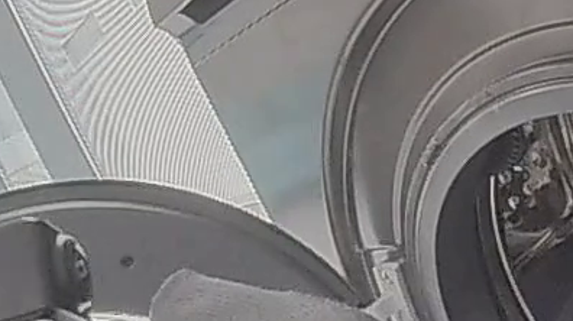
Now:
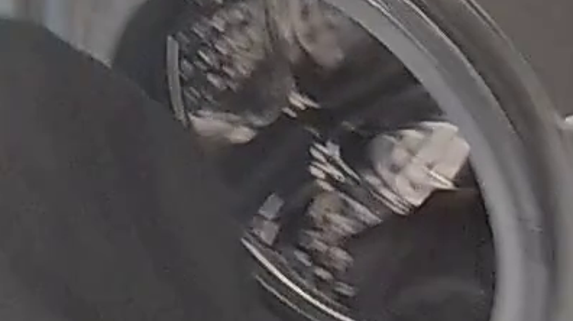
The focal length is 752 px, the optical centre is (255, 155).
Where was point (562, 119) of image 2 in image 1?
out of view
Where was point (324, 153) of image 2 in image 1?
out of view
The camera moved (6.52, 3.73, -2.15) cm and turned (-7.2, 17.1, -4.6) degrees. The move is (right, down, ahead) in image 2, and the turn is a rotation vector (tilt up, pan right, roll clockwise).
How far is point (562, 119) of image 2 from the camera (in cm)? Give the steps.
In image 1: out of view, so can't triangulate
Depth ≈ 28.2 cm
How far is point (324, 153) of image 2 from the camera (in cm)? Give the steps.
In image 1: out of view, so can't triangulate
Depth ≈ 79.0 cm
